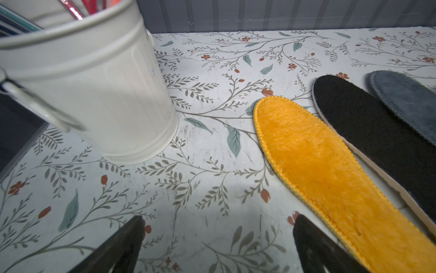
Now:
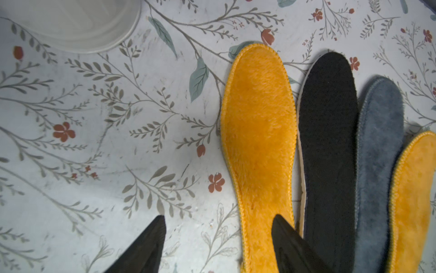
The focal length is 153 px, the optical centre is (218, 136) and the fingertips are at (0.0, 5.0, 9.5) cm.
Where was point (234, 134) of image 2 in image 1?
[287, 164]
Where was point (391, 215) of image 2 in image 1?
out of view
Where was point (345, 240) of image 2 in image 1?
out of view
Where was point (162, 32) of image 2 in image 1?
[196, 122]
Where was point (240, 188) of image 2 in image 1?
[328, 216]
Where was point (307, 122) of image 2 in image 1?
[343, 128]
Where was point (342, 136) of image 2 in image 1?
[385, 124]
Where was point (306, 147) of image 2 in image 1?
[361, 146]
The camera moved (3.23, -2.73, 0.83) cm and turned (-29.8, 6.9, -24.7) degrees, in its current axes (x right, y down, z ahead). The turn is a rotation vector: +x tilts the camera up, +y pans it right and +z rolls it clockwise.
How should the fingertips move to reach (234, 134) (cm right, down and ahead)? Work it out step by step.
Same point in image 1: (287, 164)
Lens distortion: small
Corrected for the turn = (287, 164) rotated by (29.8, -6.9, 24.7) degrees = (266, 107)
Parallax in x = 266 - 234 = 32 px
Pixels from centre = 266 - 218 = 48 px
Depth = (focal length * move right - pixels from centre * move ahead) / parallax = (153 * 3.23 - 48 * 0.83) / 32 = (494.19 - 39.84) / 32 = 454.35 / 32 = 14.2 cm
Right of the camera = (x - centre x) * depth / focal length = (234 - 218) * 14.2 / 153 = 1.5 cm
Down from the camera = (y - centre y) * depth / focal length = (134 - 136) * 14.2 / 153 = -0.2 cm
From the fingertips = (right, down, depth) - fingertips = (1.5, -0.2, 14.2) - (0.0, 5.0, 9.5) = (1.5, -5.2, 4.7) cm
Would closing now pinch that exact spot? no
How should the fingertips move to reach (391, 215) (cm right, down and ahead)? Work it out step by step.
Same point in image 1: out of view, so can't triangulate
Depth by eye ~ 16.7 cm
Right of the camera ~ 19.1 cm
Down from the camera ~ 8.1 cm
From the fingertips = (right, down, depth) - fingertips = (19.1, 8.1, 16.7) - (0.0, 5.0, 9.5) = (19.1, 3.1, 7.2) cm
Would closing now pinch that exact spot? no
